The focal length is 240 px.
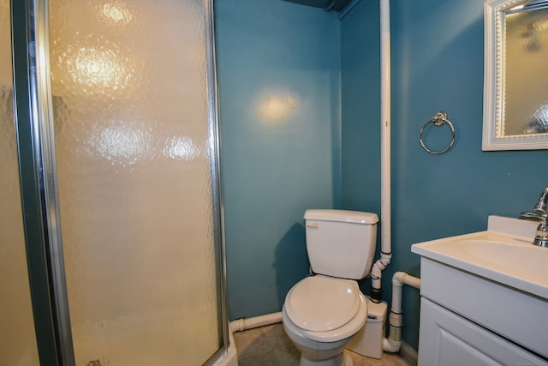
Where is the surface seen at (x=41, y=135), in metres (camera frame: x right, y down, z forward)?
(-0.65, -0.13, 0.66)

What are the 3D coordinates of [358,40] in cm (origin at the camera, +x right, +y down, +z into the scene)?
(57, -95, 158)

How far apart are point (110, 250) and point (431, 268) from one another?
1147 millimetres

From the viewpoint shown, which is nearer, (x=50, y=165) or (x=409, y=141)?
(x=50, y=165)

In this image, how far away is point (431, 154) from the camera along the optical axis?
117 centimetres

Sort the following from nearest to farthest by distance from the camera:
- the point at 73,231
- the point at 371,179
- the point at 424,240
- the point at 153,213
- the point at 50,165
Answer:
the point at 50,165, the point at 73,231, the point at 153,213, the point at 424,240, the point at 371,179

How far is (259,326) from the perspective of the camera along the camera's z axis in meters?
1.64

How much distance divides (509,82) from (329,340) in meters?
1.20

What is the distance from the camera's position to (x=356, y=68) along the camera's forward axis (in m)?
1.60

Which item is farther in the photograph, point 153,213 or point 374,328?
point 374,328

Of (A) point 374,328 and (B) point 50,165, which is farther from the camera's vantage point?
(A) point 374,328

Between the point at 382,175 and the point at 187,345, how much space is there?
1310 millimetres

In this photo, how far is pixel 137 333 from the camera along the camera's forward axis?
0.95 meters

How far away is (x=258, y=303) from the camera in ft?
5.49

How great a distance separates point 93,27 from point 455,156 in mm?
1521

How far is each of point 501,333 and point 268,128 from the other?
1418 millimetres

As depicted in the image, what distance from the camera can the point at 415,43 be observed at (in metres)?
1.21

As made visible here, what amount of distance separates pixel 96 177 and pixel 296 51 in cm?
146

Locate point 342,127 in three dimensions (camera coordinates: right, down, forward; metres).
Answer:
(0.52, -0.42, 1.78)

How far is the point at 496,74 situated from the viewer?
2.95ft

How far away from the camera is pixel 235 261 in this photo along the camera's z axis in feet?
5.27

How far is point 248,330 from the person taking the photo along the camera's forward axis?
1.61m

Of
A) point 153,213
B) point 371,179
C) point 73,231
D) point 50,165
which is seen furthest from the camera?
point 371,179
